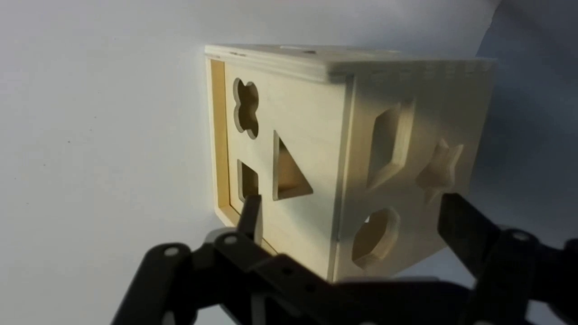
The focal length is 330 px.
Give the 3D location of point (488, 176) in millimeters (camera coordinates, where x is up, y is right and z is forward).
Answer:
(-15, 250, 419)

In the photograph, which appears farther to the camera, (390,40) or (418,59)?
(390,40)

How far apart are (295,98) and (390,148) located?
0.060m

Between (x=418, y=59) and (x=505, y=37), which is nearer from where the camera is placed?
(x=418, y=59)

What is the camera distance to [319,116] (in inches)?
6.39

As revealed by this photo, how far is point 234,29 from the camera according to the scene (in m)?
0.245

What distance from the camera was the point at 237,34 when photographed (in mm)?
248

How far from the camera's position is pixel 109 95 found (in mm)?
214

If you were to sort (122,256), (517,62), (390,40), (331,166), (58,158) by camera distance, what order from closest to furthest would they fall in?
(331,166), (58,158), (122,256), (390,40), (517,62)

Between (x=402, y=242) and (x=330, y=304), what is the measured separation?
0.156 m

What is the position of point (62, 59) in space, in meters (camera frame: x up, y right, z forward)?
(0.061, -0.133, 0.194)

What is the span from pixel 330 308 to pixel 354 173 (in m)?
0.097

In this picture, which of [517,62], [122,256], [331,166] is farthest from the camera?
[517,62]

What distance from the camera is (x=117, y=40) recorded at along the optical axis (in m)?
0.206

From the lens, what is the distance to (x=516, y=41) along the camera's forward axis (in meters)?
0.404

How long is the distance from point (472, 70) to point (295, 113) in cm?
10.8

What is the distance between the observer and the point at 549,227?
377mm

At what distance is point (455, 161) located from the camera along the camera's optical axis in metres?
0.220

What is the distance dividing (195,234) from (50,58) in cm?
16.4

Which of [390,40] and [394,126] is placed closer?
[394,126]

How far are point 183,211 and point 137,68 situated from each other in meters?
0.116

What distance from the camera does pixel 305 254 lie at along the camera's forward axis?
198mm

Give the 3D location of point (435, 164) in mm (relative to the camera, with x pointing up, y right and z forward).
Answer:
(0, 95, 217)
